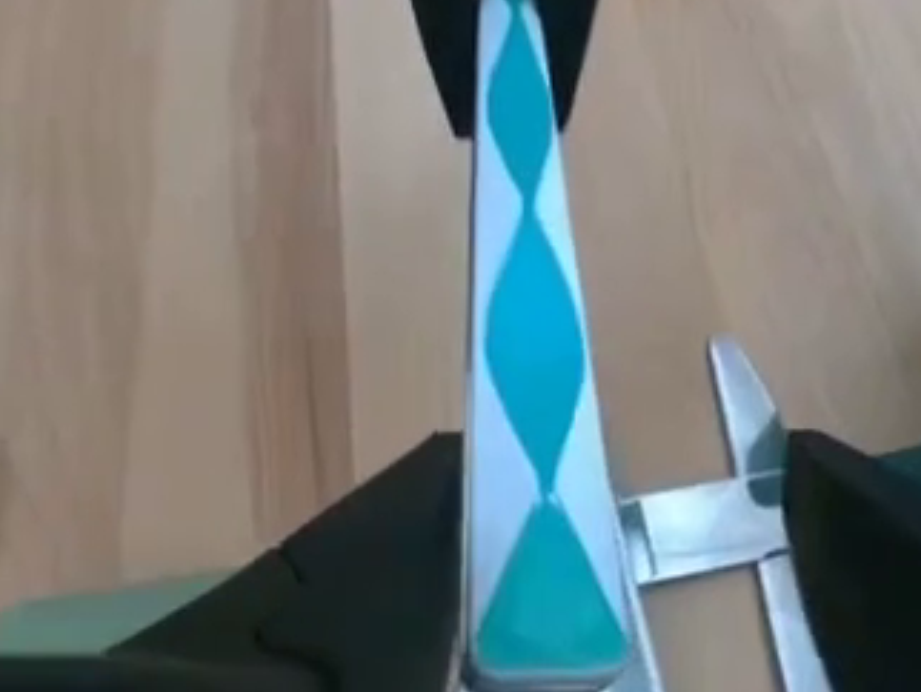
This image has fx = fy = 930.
Relative to my fingertips, how far to the side is the teal-and-white diamond handle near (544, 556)? Reply in plain English.
Answer: The lateral move that lines the hand up with the teal-and-white diamond handle is 1.0 cm left.
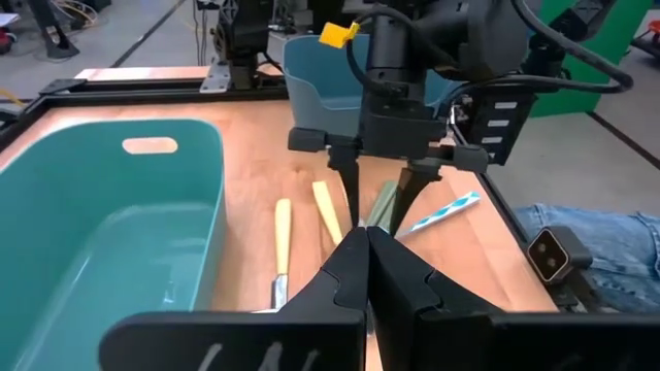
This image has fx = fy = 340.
Relative to my fingertips, how far to the side is the green bin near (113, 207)? Reply in plain English.
Answer: The lateral move that lines the hand up with the green bin is 27.8 cm left.
